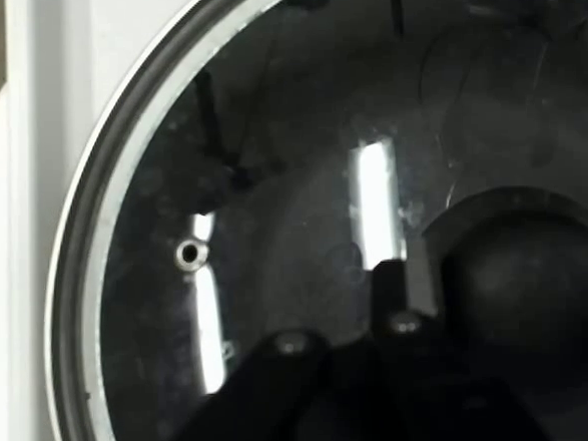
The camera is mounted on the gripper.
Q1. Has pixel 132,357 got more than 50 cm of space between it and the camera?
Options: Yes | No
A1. No

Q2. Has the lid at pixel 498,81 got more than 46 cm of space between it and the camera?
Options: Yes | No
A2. No

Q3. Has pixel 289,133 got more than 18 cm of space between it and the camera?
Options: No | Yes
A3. Yes

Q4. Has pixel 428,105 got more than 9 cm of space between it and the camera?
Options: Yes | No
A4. Yes

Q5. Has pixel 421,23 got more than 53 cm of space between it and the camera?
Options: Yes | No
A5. No

